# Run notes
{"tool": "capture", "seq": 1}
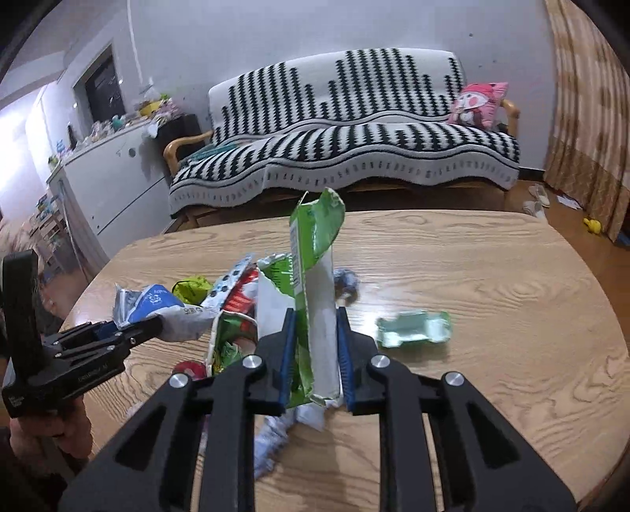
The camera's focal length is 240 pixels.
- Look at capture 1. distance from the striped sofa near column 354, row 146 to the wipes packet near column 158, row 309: 83.6 centimetres
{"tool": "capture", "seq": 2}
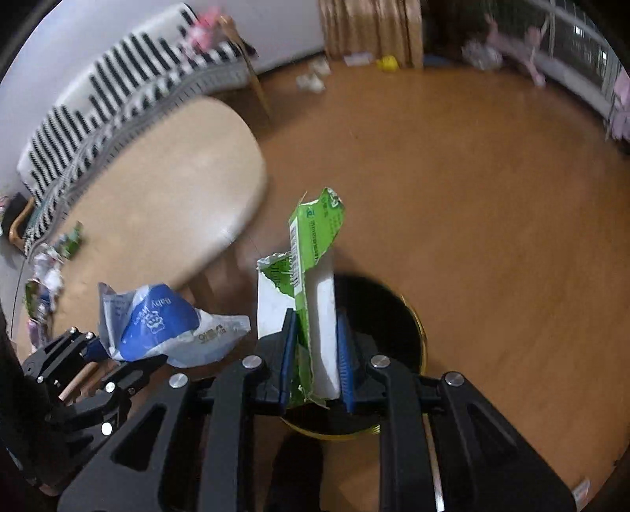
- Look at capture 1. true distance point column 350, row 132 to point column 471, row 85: 73.9 centimetres
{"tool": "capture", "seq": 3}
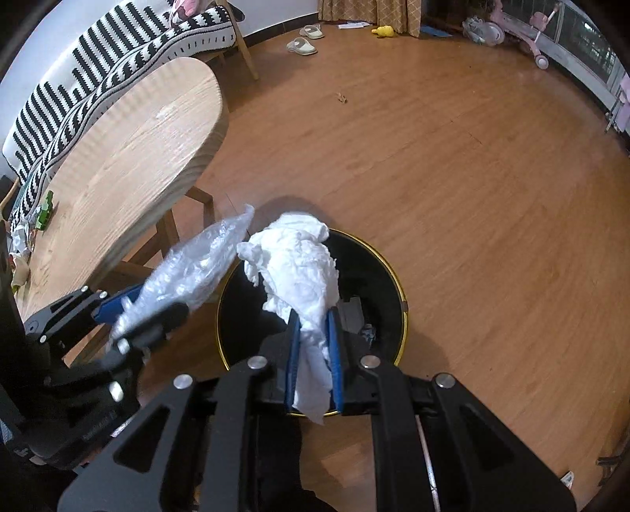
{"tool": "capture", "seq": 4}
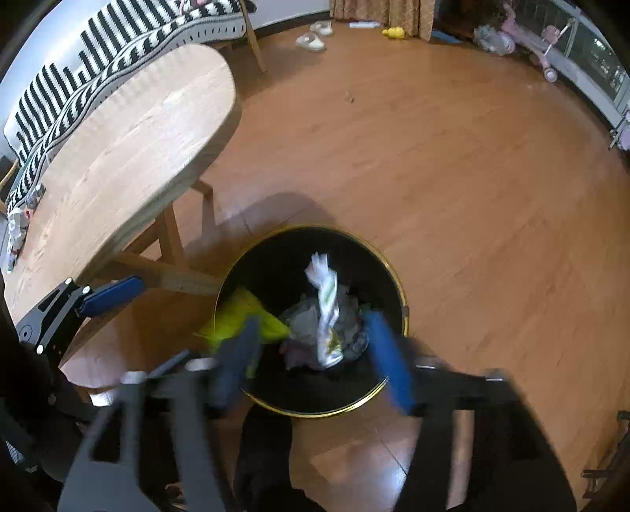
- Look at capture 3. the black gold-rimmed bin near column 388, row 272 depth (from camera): 28.9 centimetres
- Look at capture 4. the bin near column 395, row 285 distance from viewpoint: 28.2 centimetres
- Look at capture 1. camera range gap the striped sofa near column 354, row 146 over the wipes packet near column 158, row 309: 64.7 centimetres
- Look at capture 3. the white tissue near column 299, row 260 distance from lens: 12.7 centimetres
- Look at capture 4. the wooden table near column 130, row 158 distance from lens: 16.2 centimetres
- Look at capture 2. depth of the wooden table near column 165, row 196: 24.1 centimetres
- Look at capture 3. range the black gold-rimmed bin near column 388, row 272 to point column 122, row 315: 27.5 centimetres
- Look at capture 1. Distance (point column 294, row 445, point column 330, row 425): 3.8 centimetres
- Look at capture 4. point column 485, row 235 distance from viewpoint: 54.3 centimetres
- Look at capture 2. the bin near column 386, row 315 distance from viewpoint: 34.3 centimetres
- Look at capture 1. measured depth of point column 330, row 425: 18.1 centimetres
